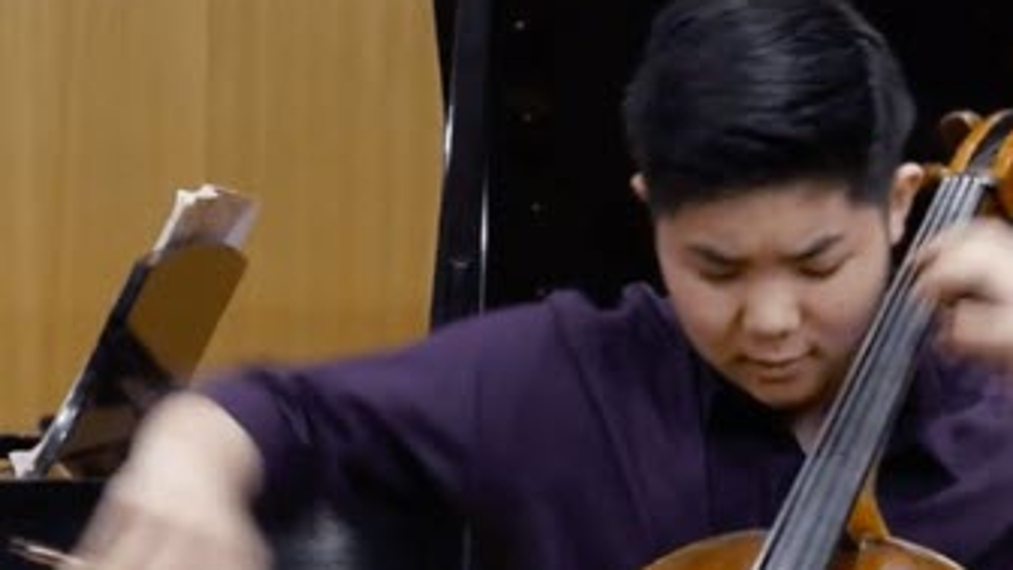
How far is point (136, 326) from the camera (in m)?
2.78
